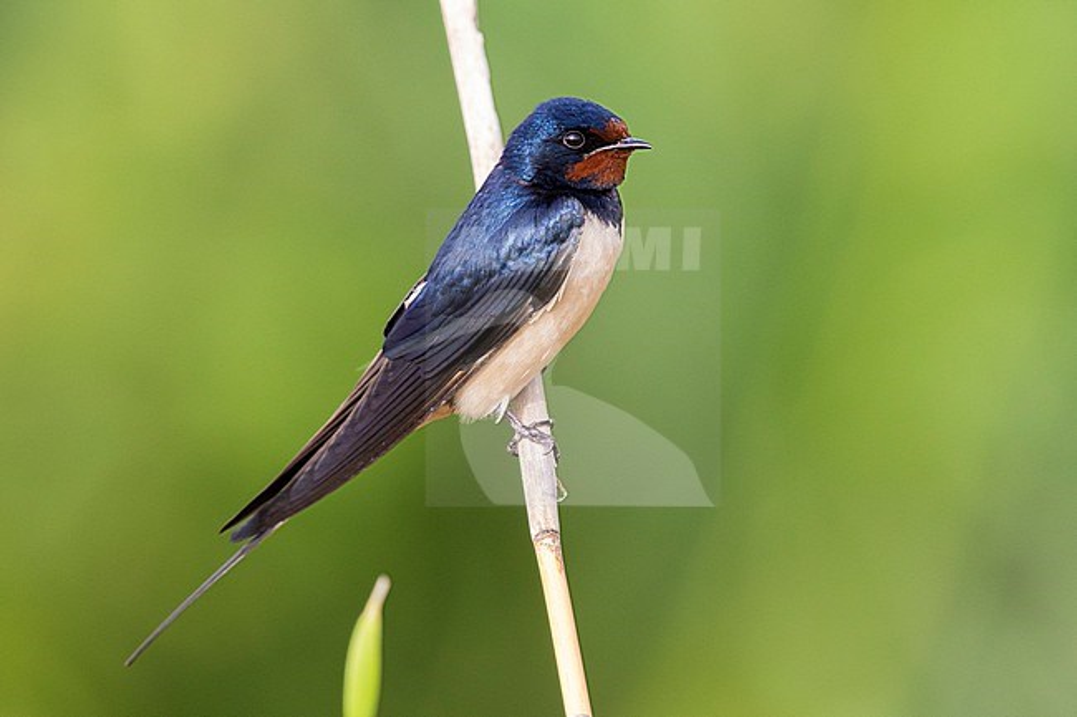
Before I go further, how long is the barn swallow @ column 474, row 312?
Judging from the image, the barn swallow @ column 474, row 312 is about 18.0 cm long.
